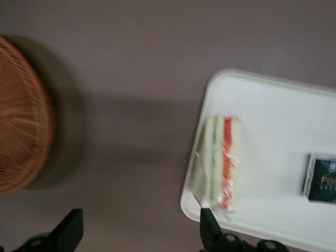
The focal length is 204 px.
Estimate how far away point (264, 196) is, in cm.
34.9
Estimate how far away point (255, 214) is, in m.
0.357
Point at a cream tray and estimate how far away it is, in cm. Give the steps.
Position in the image: (273, 121)
Edges: (255, 236), (289, 81)
Span in the image = √((289 - 255)² + (236 - 81)²) = 159 px
Actual span ≈ 27.3 cm
Depth = focal length · actual span / span in the image = 204 · 27.3 / 159 = 35.0 cm
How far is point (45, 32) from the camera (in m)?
0.353
